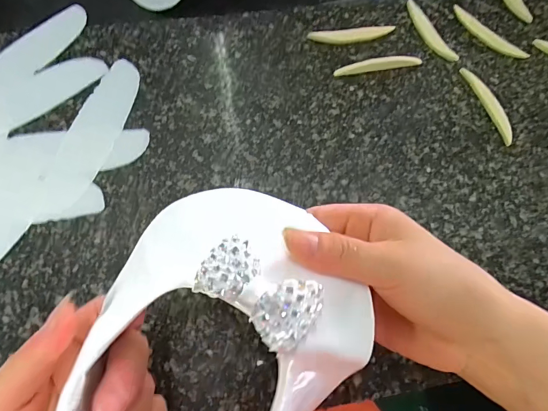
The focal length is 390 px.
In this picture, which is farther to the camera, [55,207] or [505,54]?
[505,54]

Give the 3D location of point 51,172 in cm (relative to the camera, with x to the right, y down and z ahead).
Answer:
(-17.9, -2.7, 31.5)

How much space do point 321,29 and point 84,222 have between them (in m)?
0.272

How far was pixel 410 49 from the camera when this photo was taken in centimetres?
36.7

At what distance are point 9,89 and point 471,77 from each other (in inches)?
16.06

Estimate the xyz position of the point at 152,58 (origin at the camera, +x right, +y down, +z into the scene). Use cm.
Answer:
(-10.9, -13.3, 35.4)

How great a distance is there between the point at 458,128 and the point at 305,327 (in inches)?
9.92

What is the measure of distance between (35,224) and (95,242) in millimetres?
49

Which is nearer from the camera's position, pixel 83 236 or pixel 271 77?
pixel 83 236

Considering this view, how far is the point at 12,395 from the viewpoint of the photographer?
0.573 ft

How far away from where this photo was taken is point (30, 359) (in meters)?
0.177

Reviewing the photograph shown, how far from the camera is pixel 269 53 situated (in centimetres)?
36.0

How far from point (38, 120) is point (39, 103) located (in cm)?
1.6

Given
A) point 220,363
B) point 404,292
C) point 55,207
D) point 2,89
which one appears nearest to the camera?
point 404,292

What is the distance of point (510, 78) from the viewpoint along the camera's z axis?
0.360 m

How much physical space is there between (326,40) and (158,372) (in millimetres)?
313

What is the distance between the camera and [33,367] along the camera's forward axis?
0.177m

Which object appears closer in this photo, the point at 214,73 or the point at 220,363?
the point at 220,363

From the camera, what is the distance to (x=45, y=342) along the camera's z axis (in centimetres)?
18.0

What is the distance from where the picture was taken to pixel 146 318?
281 mm

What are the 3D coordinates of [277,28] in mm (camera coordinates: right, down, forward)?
(3, -167, 369)

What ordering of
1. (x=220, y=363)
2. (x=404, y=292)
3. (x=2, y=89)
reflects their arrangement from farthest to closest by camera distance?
(x=2, y=89), (x=220, y=363), (x=404, y=292)

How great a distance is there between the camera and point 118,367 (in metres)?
0.184
